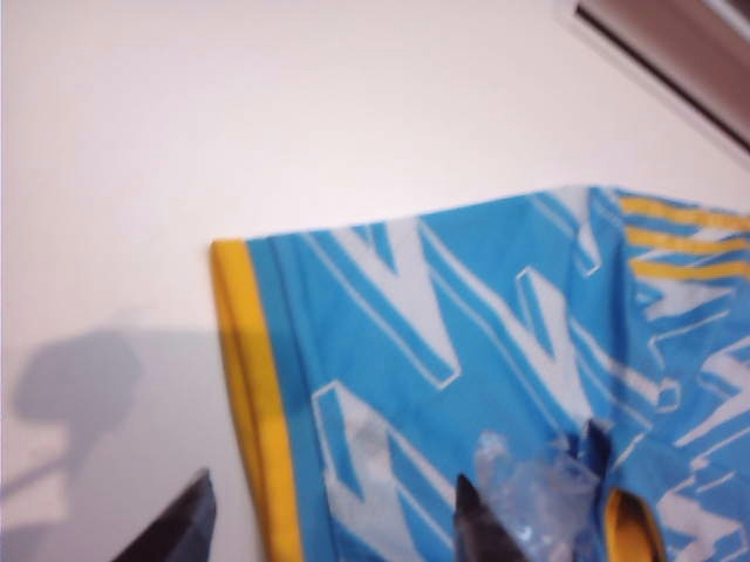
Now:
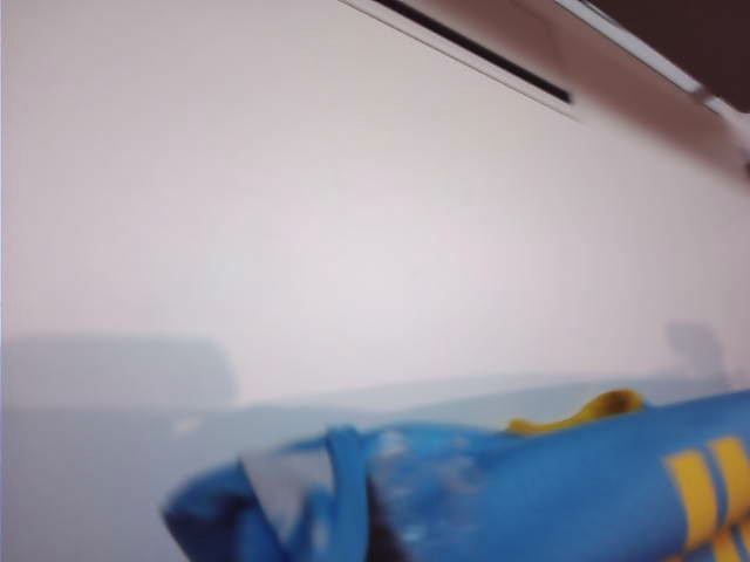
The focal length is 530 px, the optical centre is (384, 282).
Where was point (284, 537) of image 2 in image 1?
on the gripper
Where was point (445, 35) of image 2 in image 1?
out of view
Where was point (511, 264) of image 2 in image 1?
out of view
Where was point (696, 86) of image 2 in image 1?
out of view
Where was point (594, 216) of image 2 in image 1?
out of view
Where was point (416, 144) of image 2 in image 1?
out of view
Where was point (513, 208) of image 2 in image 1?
out of view
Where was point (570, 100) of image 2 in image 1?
out of view
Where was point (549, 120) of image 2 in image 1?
out of view
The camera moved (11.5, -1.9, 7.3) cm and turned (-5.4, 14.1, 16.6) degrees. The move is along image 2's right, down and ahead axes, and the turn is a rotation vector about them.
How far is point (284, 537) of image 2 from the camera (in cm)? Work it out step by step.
In image 1: it moves with the camera, so can't triangulate
Depth: about 7.9 cm
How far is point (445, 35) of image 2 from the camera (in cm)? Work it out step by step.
In image 1: out of view, so can't triangulate
Depth: about 39.0 cm
